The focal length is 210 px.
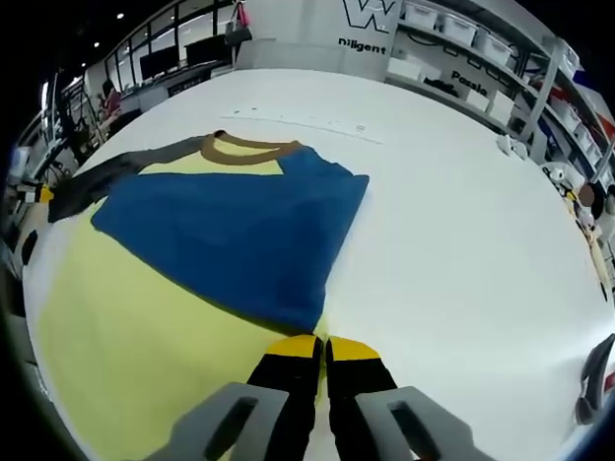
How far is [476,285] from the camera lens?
138 mm

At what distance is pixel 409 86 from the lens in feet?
5.128

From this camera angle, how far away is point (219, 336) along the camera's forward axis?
11.4 centimetres

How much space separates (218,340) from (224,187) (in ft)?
0.437

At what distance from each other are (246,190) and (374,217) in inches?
4.61

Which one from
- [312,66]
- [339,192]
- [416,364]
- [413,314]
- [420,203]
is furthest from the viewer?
[312,66]

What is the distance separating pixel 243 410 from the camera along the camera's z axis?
0.046 metres

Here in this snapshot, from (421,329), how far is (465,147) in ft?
1.372

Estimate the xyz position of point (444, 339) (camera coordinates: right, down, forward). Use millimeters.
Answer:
(99, 79, 112)

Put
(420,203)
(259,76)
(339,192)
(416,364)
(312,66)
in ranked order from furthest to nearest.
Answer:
(312,66) → (259,76) → (420,203) → (339,192) → (416,364)

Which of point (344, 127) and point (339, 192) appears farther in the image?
point (344, 127)

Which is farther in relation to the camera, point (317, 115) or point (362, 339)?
point (317, 115)

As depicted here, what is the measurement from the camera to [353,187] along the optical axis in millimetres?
176

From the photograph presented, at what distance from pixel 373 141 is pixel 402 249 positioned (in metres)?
0.187

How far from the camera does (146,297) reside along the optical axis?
12.3 cm

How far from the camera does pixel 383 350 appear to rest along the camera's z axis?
11.1cm

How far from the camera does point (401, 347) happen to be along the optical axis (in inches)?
4.40

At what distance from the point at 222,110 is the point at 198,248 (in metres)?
0.346

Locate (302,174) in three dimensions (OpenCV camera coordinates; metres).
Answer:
(-0.006, -0.055, 0.200)

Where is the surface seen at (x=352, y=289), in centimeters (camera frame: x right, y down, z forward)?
(3.1, 4.1, 13.8)

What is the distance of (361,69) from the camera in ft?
5.744

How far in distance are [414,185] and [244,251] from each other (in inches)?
7.69

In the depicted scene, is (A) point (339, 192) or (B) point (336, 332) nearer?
(B) point (336, 332)
